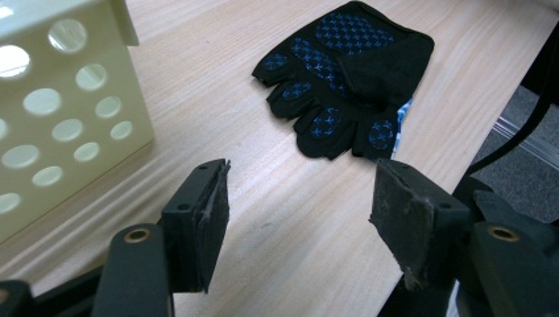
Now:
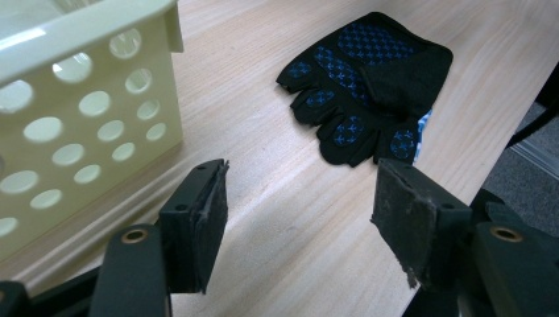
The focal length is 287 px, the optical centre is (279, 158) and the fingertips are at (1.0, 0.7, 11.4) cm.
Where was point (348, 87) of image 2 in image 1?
[326, 79]
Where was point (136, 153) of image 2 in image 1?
[102, 153]
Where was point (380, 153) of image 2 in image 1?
[358, 145]
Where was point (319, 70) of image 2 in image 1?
[296, 62]
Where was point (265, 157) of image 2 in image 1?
[240, 153]
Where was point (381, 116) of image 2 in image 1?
[360, 107]
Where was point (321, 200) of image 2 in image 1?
[297, 194]
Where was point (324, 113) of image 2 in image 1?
[301, 105]
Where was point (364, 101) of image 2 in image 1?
[342, 92]
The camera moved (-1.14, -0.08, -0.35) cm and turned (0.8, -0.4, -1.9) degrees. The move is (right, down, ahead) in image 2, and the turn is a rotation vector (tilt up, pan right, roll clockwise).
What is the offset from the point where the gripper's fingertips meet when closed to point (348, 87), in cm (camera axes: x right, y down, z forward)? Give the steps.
Same point in image 1: (326, 79)
Lens distortion: small
Without the rotation = (326, 79) rotated by (-0.8, 0.4, 1.9) degrees = (330, 85)
Disparity in x = 330 - 348 = -18 px
Pixels from centre = 330 - 279 = 51 px
Depth = (focal length · move right - pixels from centre · move ahead) / disparity = (287 · (-1.14) - 51 · (-0.35)) / (-18) = (-327.18 - (-17.85)) / (-18) = -309.33 / (-18) = 17.2 cm
Right of the camera = (x - centre x) · depth / focal length = (348 - 279) · 17.2 / 287 = 4.1 cm
Down from the camera = (y - centre y) · depth / focal length = (87 - 158) · 17.2 / 287 = -4.3 cm
Offset = (right, down, depth) - fingertips = (4.1, -4.3, 17.2) - (1.0, 0.7, 11.4) = (3.1, -5.0, 5.8) cm
Between the fingers? no
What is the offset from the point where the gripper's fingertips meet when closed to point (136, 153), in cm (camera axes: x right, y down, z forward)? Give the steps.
Same point in image 1: (102, 153)
Lens distortion: small
Without the rotation = (102, 153) rotated by (-0.8, 0.4, 1.9) degrees = (105, 151)
Disparity in x = 105 - 136 = -31 px
Pixels from centre = 105 - 279 = -174 px
Depth = (focal length · move right - pixels from centre · move ahead) / disparity = (287 · (-1.14) - (-174) · (-0.35)) / (-31) = (-327.18 - 60.9) / (-31) = -388.08 / (-31) = 12.5 cm
Right of the camera = (x - centre x) · depth / focal length = (136 - 279) · 12.5 / 287 = -6.2 cm
Down from the camera = (y - centre y) · depth / focal length = (153 - 158) · 12.5 / 287 = -0.2 cm
Offset = (right, down, depth) - fingertips = (-6.2, -0.2, 12.5) - (1.0, 0.7, 11.4) = (-7.2, -0.9, 1.1) cm
Between the fingers? no
